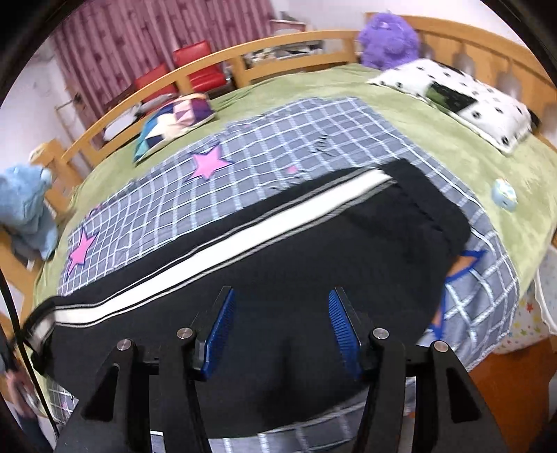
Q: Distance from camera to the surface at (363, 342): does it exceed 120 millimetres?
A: No.
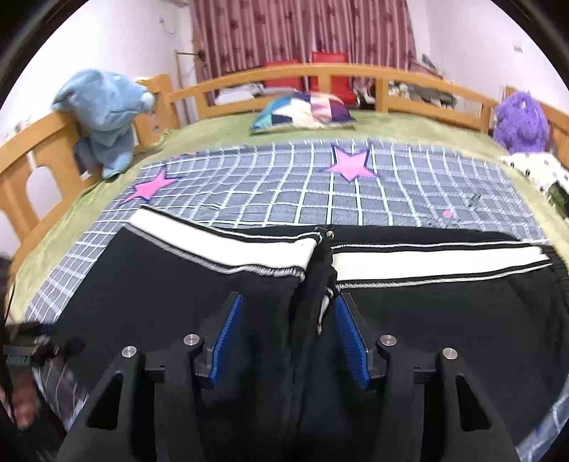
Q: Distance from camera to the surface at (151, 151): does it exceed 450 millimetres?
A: Yes.
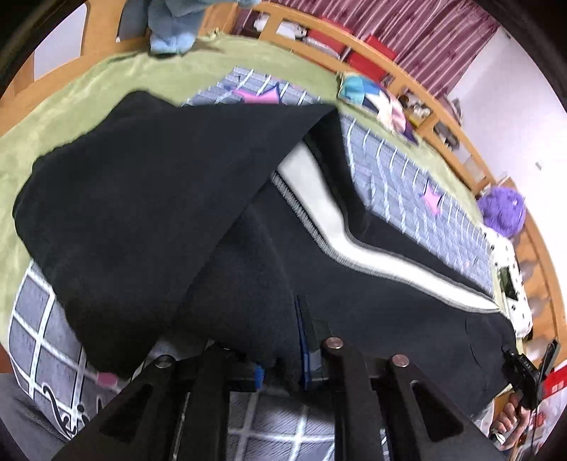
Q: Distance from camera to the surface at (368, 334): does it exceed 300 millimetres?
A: No.
